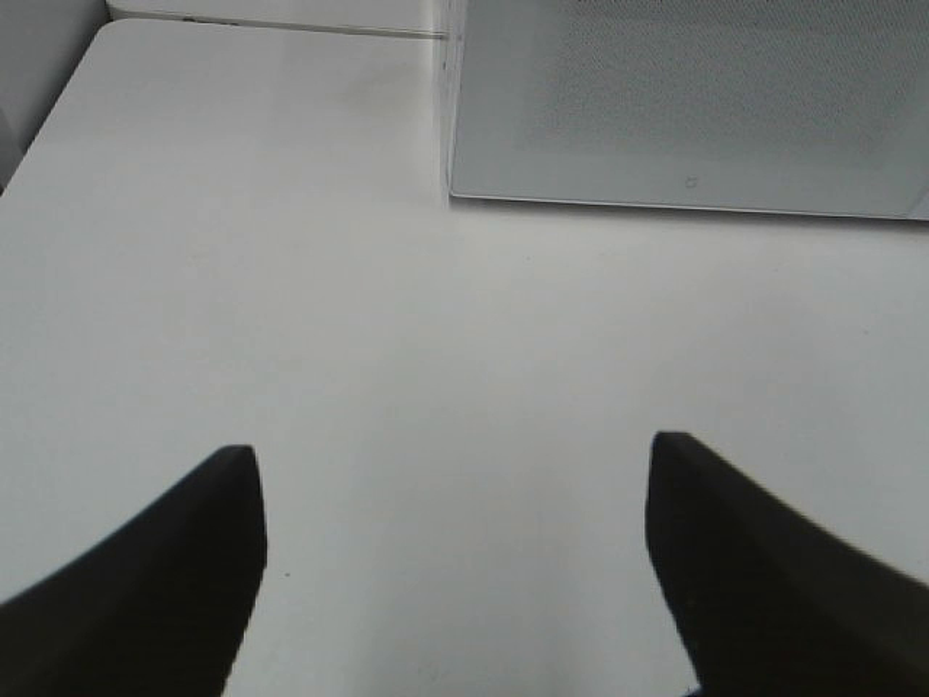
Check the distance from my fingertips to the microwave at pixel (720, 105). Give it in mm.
approx 433 mm
